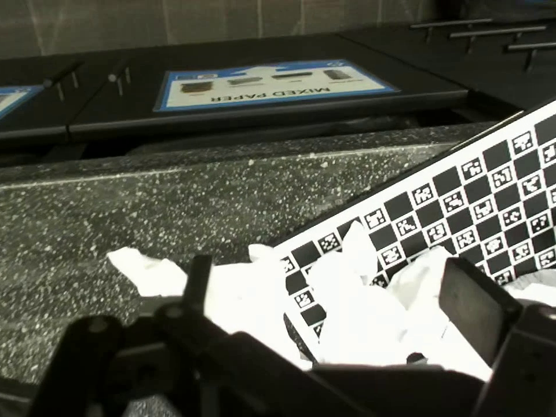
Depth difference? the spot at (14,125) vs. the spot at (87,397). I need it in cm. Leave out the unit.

38.3

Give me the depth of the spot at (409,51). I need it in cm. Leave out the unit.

74.7

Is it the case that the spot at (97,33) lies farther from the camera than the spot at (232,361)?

yep

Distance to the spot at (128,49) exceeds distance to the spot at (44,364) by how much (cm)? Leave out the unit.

64.9

